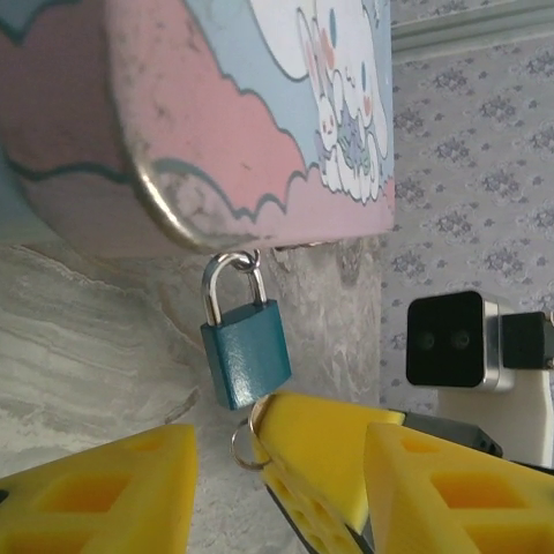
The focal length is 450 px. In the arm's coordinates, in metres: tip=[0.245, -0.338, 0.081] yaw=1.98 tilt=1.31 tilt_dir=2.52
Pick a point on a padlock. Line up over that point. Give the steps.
Padlock: pixel (242, 337)
Spot straight below the gripper: (20, 418)
Offset right in the picture: about 0.019 m
Offset up in the picture: about 0.021 m
Picture right, in the arm's axes = (cos(yaw), sin(yaw)) = (cos(1.98), sin(1.98)) = (-0.398, 0.917)
Picture up, in the arm's axes = (-sin(yaw), cos(yaw)) = (-0.917, -0.398)
Move = offset right * picture right + offset up * picture up = 0.019 * (-0.398, 0.917) + 0.021 * (-0.917, -0.398) = (-0.027, 0.009) m
Goal = tip + move = (0.245, -0.338) + (-0.027, 0.009) = (0.218, -0.329) m
Length of the move = sqrt((-0.027)^2 + 0.009^2) = 0.028 m
Already lined up (within 0.02 m)? 0.028 >= 0.02, so no
